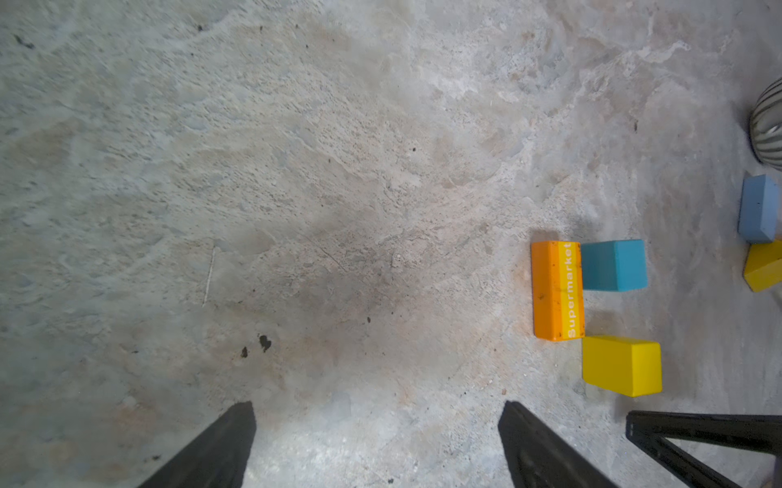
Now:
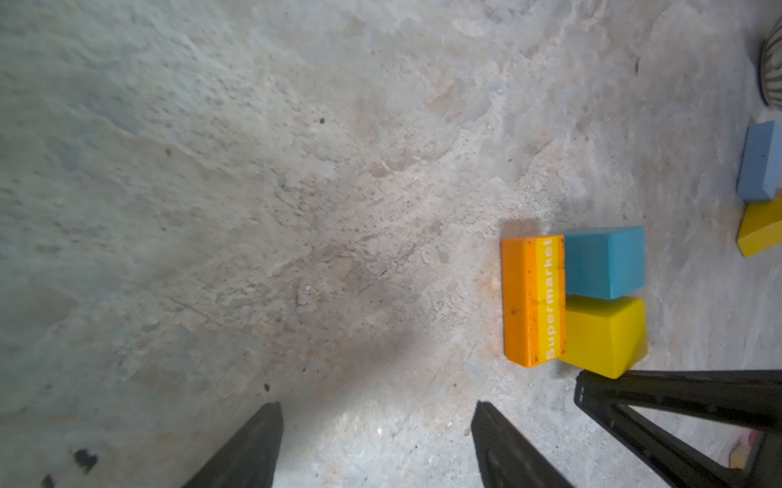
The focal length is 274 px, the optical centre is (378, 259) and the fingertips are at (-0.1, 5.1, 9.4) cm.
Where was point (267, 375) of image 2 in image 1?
[370, 311]
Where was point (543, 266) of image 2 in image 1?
[564, 263]
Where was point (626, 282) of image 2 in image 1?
[631, 281]
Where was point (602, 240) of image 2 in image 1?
[609, 245]
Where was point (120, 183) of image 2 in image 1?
[303, 176]
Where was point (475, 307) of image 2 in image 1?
[511, 291]
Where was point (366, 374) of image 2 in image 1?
[432, 325]
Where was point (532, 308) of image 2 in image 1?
[556, 294]
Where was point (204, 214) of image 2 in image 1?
[344, 200]
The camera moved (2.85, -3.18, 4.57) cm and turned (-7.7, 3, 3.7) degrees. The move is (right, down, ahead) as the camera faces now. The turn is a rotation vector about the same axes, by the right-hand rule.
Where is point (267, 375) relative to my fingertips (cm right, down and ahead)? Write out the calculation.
Same point in image 1: (370, 311)
Lens distortion: small
Without the rotation = (370, 311) rotated by (7.7, -3, -3.7) degrees = (358, 275)
Parallax in y = 275 - 375 = -100 px
Pixels from centre = 275 - 259 = 16 px
Depth = (focal length · move down - pixels from centre · move ahead) / parallax = (274 · (-3.18) - 16 · 4.57) / (-100) = (-871.32 - 73.12) / (-100) = -944.44 / (-100) = 9.4 cm
Right of the camera ≈ -3.8 cm
Down from the camera ≈ 3.7 cm
Offset = (right, down, depth) - fingertips = (-3.8, 3.7, 9.4) - (-0.1, 5.1, 9.4) = (-3.7, -1.4, 0.0) cm
Would closing now pinch that exact spot? maybe
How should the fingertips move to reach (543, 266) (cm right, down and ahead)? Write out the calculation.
Same point in image 1: (564, 263)
Lens distortion: small
Without the rotation = (564, 263) rotated by (7.7, -3, -3.7) degrees = (544, 215)
Parallax in y = 215 - 266 = -51 px
Pixels from centre = 215 - 259 = -44 px
Depth = (focal length · move down - pixels from centre · move ahead) / parallax = (274 · (-3.18) - (-44) · 4.57) / (-51) = (-871.32 - (-201.08)) / (-51) = -670.24 / (-51) = 13.1 cm
Right of the camera = (x - centre x) · depth / focal length = (543 - 378) · 13.1 / 274 = 7.9 cm
Down from the camera = (y - centre y) · depth / focal length = (266 - 259) · 13.1 / 274 = 0.3 cm
Offset = (right, down, depth) - fingertips = (7.9, 0.3, 13.1) - (-0.1, 5.1, 9.4) = (8.0, -4.8, 3.7) cm
Would closing now pinch that exact spot? no
